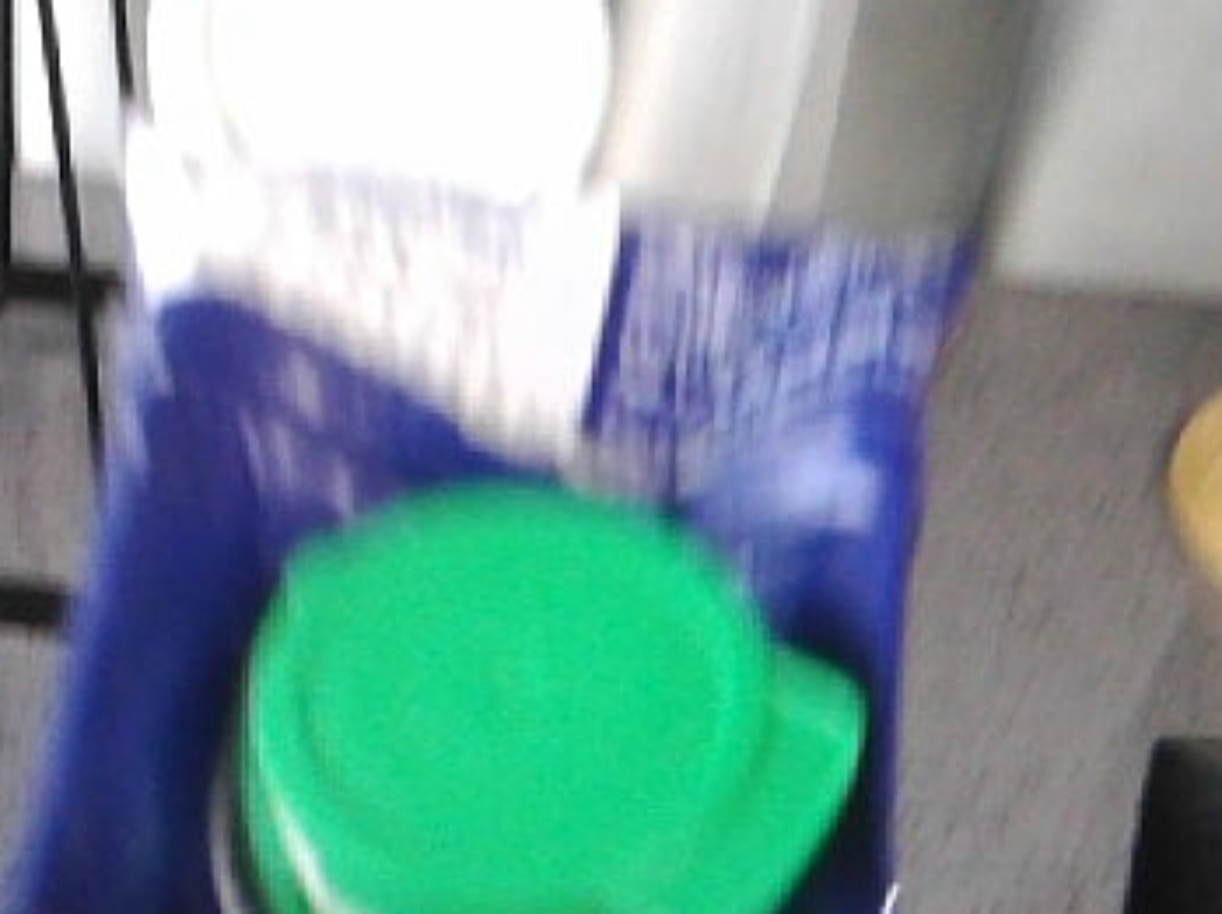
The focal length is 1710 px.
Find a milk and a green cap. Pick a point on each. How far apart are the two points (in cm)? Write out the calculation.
Milk: pixel (505, 831), depth ≈ 9.5 cm
Green cap: pixel (526, 761), depth ≈ 9.8 cm
Offset across the image ≈ 0.4 cm
Depth offset = 9.8 - 9.5 = 0.3 cm
Total distance = sqrt(offset across the image^2 + depth offset^2) = sqrt(0.4^2 + 0.3^2) = 0.5 cm
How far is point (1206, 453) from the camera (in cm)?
46.1
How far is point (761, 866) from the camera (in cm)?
9.5
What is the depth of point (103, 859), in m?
0.101
